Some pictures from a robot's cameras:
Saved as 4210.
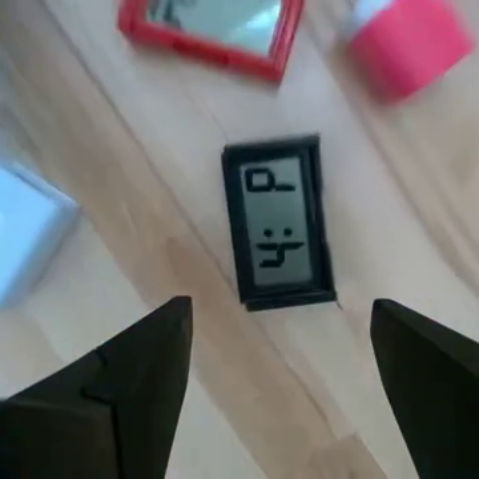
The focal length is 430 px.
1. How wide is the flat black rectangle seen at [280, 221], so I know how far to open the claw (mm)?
34
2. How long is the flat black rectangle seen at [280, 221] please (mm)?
60
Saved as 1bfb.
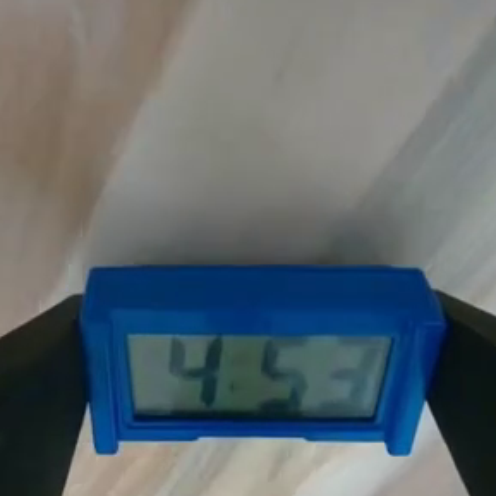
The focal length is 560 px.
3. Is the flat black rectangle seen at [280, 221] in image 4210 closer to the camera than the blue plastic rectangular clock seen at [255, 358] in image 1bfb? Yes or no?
No
